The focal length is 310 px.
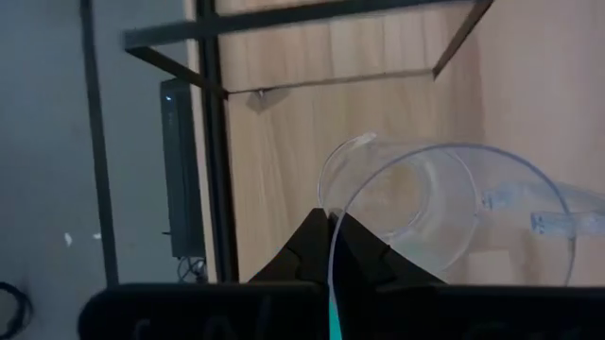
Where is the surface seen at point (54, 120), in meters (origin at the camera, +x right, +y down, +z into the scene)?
(-1.162, -0.244, 1.403)

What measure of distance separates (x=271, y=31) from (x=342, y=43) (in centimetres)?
8.3

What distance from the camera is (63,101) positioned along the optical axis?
54.79 inches

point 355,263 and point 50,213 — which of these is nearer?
point 355,263

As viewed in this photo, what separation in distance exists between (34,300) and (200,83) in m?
1.820

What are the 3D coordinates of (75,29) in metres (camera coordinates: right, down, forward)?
(-1.045, -0.652, 1.377)

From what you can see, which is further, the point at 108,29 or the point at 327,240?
the point at 108,29

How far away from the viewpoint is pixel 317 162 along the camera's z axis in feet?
0.972

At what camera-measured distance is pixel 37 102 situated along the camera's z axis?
142.1 cm

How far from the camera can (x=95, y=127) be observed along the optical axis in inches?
53.78

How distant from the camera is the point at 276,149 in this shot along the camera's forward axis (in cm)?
30.6

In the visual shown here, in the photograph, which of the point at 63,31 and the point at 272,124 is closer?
the point at 272,124

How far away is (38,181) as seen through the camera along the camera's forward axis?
4.689 ft

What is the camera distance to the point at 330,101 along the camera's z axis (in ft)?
0.959

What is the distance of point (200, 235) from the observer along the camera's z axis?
75.2 cm

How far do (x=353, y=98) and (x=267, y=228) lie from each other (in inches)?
5.99

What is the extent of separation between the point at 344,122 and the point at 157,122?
121.8 centimetres
